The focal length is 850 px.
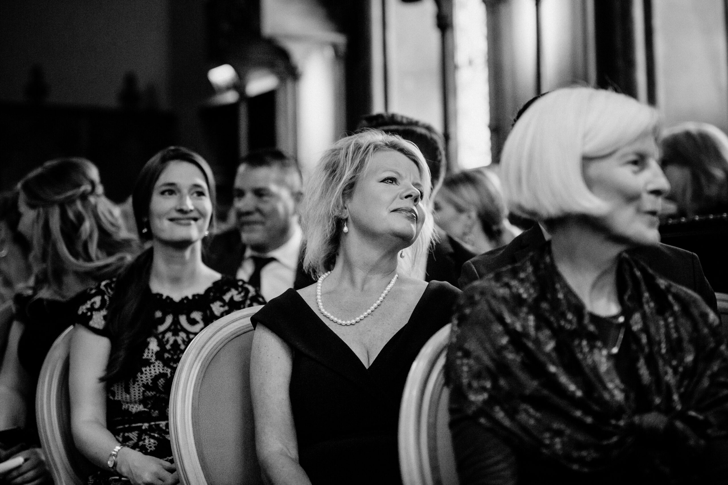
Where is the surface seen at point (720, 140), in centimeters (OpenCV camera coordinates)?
(146, -42, 347)

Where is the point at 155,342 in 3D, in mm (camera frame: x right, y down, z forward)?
(-625, 300, 2533)

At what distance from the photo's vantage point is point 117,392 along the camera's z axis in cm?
248

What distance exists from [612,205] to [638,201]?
0.05 meters

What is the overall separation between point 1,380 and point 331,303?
1409mm

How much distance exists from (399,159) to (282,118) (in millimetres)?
6111

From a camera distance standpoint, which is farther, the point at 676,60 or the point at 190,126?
the point at 190,126

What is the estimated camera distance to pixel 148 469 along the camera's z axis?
223 cm

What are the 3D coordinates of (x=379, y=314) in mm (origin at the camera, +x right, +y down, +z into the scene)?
(38, 178, 2092)

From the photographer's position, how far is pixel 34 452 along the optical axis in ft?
8.59

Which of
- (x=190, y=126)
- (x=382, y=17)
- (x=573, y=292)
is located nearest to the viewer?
(x=573, y=292)

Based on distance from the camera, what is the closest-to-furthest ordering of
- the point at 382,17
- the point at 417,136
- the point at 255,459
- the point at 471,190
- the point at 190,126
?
the point at 255,459 → the point at 417,136 → the point at 471,190 → the point at 382,17 → the point at 190,126

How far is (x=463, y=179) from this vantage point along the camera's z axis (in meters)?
3.78

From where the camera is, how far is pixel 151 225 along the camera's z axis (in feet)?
9.05

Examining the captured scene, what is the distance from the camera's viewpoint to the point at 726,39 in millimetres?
4309

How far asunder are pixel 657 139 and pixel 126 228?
4.21 meters

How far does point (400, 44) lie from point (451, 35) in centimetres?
76

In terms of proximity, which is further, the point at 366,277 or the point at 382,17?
the point at 382,17

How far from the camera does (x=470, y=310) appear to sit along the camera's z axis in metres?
1.51

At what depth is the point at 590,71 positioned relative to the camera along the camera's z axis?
14.0ft

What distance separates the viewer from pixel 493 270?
197 cm

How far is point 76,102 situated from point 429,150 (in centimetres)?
967

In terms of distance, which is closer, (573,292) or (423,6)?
(573,292)
